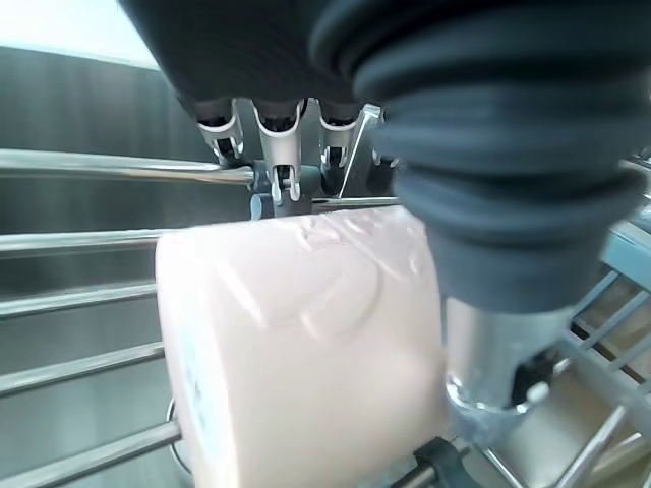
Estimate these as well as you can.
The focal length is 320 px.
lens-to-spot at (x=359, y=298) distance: 0.08 metres.
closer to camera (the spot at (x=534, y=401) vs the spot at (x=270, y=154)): The spot at (x=534, y=401).
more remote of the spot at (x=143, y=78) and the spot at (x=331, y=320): The spot at (x=143, y=78).
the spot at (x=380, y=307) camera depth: 0.08 metres.
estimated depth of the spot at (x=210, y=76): 0.08 metres.
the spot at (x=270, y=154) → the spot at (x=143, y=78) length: 0.18 metres.
